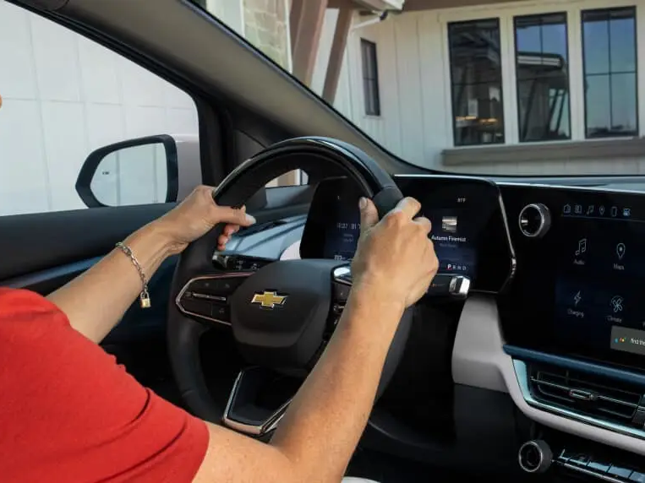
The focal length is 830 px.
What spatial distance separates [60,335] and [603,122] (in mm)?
11850

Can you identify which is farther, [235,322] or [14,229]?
[14,229]

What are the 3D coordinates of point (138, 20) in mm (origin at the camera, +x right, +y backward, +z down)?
(-362, -1638, -434)

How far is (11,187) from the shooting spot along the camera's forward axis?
2.32 meters

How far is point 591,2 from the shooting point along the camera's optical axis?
11.3 metres

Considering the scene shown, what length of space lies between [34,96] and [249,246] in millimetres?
1684

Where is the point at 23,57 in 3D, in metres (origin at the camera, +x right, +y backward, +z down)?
(-0.97, -2.71, -0.60)

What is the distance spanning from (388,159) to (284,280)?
740 mm

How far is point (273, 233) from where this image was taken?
6.42 feet

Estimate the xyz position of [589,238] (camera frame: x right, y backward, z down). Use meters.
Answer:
(0.46, -1.41, -0.01)

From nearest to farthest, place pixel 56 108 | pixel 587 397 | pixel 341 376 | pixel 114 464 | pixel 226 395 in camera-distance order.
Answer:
pixel 114 464 < pixel 341 376 < pixel 587 397 < pixel 226 395 < pixel 56 108

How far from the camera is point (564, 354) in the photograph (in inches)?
56.7

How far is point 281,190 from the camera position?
2.25 meters

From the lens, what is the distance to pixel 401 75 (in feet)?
38.8

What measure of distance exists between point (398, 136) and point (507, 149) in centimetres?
155

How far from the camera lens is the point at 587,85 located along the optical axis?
455 inches

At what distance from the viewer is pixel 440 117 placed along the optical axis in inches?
465

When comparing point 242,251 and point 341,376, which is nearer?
point 341,376

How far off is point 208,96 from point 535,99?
10351mm

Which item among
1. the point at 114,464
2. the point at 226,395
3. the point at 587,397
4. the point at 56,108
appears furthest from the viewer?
the point at 56,108

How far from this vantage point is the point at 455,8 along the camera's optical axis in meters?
11.7

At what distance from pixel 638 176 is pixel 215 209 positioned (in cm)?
108
